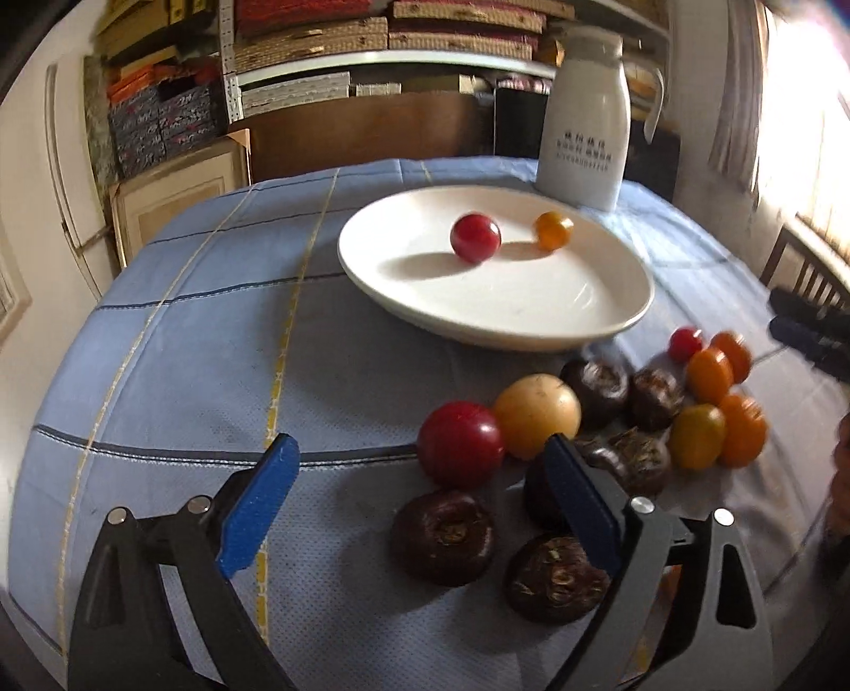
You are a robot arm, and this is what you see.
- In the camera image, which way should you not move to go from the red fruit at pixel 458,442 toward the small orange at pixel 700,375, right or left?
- left
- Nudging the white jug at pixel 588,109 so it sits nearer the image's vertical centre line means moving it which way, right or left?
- left
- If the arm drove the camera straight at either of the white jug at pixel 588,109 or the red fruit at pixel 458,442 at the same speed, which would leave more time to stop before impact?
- the white jug
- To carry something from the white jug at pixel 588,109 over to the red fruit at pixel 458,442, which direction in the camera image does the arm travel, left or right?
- left
